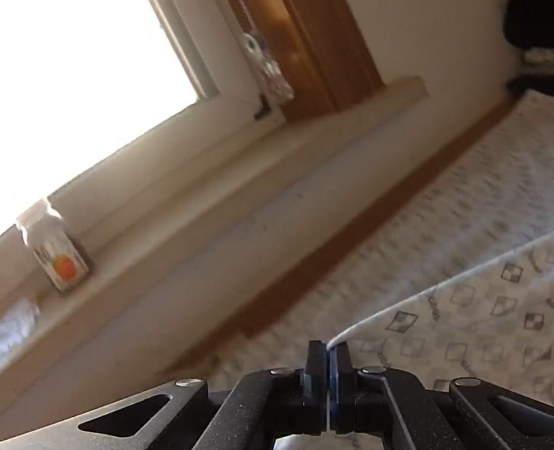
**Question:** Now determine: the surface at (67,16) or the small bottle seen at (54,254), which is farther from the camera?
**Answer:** The surface at (67,16) is further away.

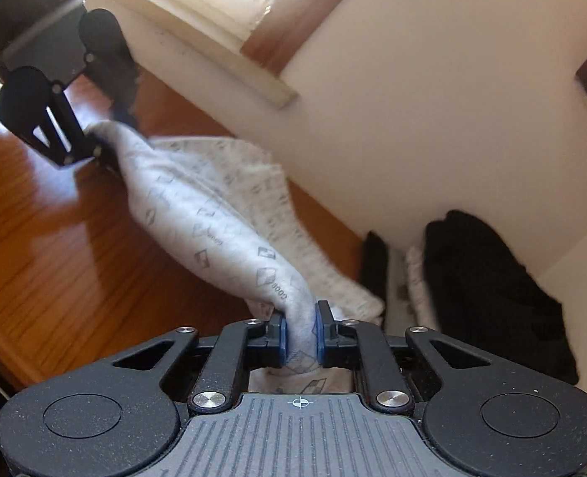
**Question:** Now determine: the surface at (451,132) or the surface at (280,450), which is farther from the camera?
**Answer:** The surface at (451,132) is further away.

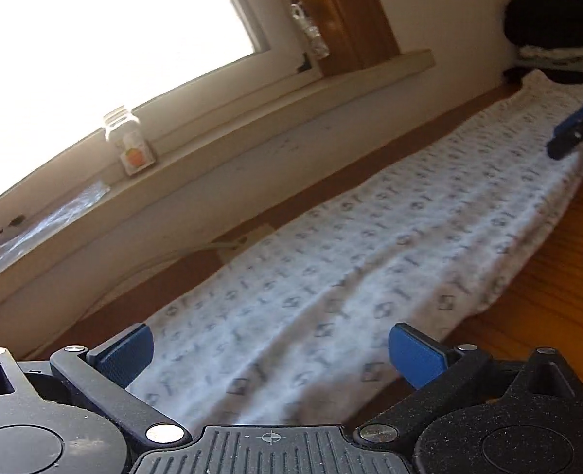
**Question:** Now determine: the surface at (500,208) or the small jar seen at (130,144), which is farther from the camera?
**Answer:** The small jar seen at (130,144) is further away.

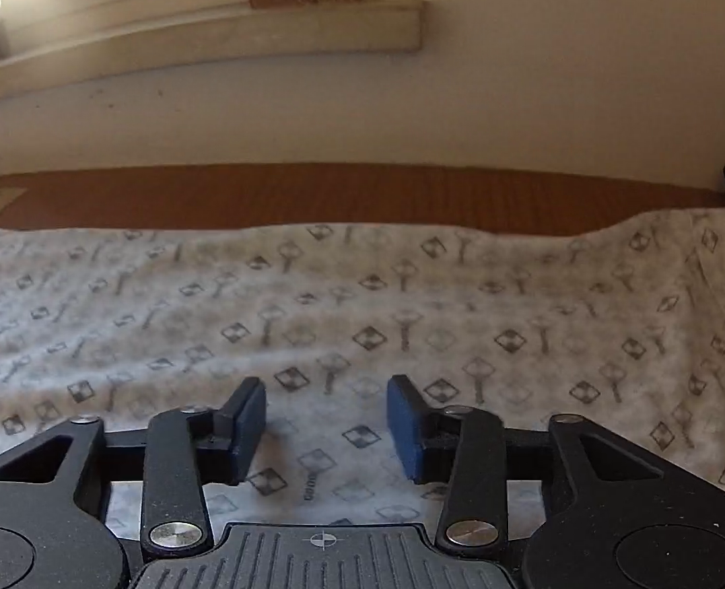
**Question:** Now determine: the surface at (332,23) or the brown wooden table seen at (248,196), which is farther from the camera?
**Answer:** The brown wooden table seen at (248,196) is further away.

